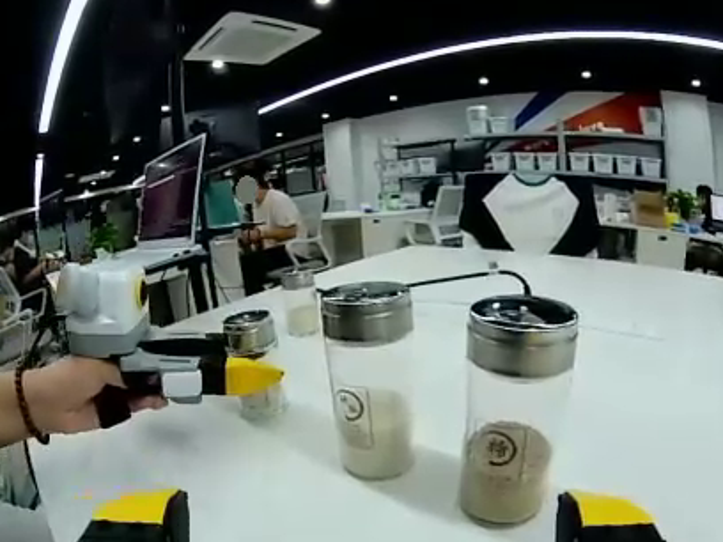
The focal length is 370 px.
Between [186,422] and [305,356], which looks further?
[305,356]

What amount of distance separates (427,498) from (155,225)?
882 mm

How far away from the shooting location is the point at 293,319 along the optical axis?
497 millimetres

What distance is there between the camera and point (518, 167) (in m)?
4.755

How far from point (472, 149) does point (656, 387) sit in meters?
3.836

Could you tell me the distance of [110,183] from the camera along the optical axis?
490.3cm

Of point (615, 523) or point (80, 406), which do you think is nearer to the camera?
point (615, 523)

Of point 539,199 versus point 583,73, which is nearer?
point 539,199

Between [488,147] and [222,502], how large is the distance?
559.7 centimetres

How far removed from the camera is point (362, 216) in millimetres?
3759

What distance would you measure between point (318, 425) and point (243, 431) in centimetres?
6.5

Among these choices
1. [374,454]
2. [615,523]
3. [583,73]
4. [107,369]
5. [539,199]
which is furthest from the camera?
[583,73]

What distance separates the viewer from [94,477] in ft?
0.693

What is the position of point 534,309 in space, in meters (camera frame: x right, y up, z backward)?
(0.082, -0.016, -0.163)

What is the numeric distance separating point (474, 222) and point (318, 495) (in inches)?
43.32

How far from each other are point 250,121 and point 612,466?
88.84 inches

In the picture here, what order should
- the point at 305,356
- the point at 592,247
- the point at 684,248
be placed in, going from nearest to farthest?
the point at 305,356 < the point at 592,247 < the point at 684,248

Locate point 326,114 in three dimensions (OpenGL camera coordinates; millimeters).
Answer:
(-634, 2899, -6425)

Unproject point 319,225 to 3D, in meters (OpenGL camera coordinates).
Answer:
(-0.292, 0.322, -2.617)

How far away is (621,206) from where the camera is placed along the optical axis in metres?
2.503

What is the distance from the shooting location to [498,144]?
4973 millimetres

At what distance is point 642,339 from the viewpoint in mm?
380

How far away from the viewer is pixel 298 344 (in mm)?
474
